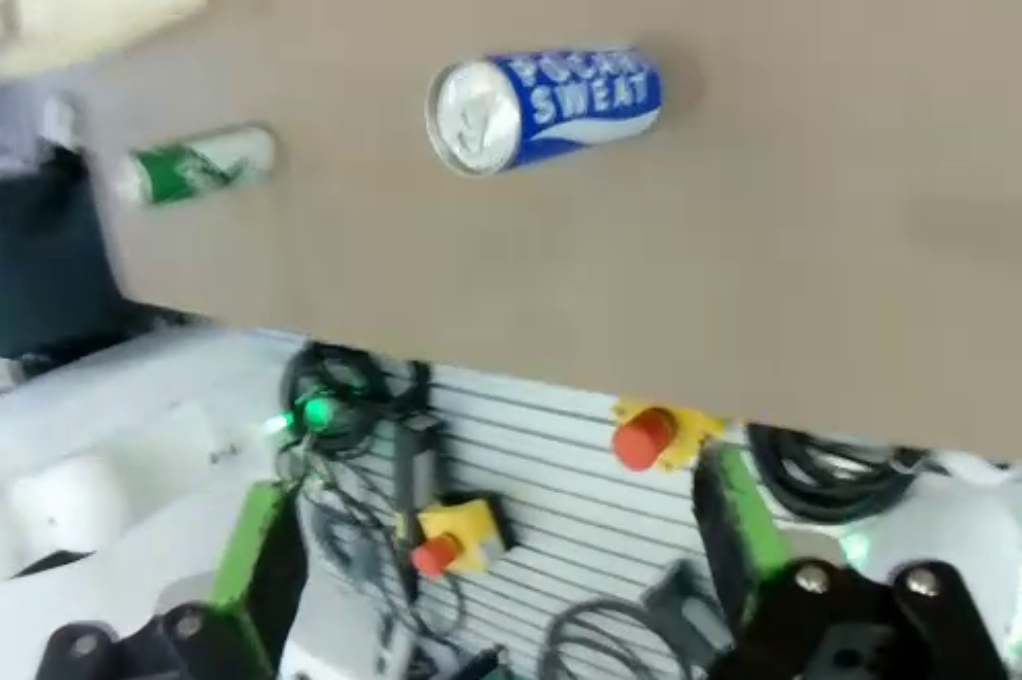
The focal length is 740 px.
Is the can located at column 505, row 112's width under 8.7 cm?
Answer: Yes.
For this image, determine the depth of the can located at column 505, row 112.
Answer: Close to 30.2 cm.
